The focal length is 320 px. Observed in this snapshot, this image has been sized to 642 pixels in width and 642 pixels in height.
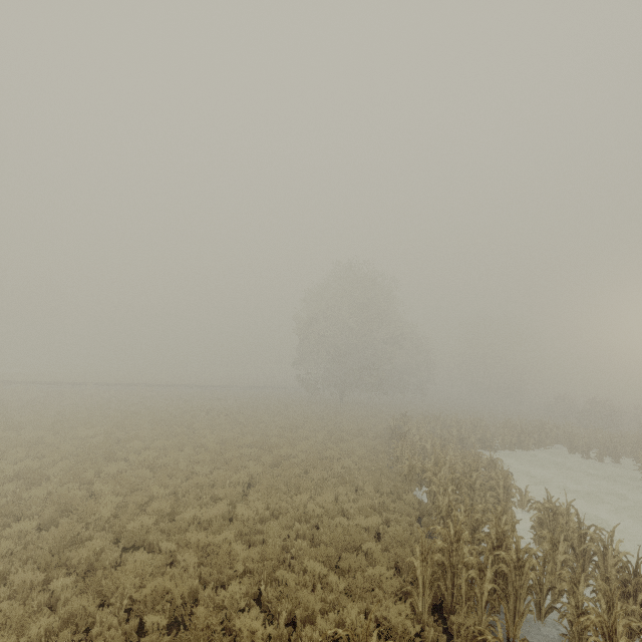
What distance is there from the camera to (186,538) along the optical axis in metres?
7.71

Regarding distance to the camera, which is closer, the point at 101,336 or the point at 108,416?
the point at 108,416

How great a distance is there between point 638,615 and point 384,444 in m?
13.2

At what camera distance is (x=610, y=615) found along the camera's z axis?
5.67m

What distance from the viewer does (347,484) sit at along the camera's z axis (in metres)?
12.3

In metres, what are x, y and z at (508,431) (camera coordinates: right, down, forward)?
(13.73, 8.14, 23.56)

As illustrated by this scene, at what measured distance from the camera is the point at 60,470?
11688 mm

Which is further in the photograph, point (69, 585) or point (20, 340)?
point (20, 340)

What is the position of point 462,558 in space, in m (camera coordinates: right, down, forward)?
(2.91, 4.87, 6.59)

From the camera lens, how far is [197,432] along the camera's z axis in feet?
63.1

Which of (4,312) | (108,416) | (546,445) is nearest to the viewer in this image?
(108,416)

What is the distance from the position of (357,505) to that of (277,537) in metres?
3.25

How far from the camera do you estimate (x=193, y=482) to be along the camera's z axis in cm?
1111

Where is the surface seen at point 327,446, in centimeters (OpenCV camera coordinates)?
(38, 739, 1884)

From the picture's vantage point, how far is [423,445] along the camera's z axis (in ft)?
56.4

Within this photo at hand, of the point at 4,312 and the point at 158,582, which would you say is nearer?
the point at 158,582

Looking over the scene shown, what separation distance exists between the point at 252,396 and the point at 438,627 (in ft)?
111

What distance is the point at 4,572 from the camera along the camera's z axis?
6477 mm

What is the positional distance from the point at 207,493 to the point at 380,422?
65.4 ft

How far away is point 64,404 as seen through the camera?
2388 cm

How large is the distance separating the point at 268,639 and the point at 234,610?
1.14 m

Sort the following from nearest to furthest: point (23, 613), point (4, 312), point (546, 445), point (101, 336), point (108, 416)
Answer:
point (23, 613)
point (108, 416)
point (546, 445)
point (4, 312)
point (101, 336)
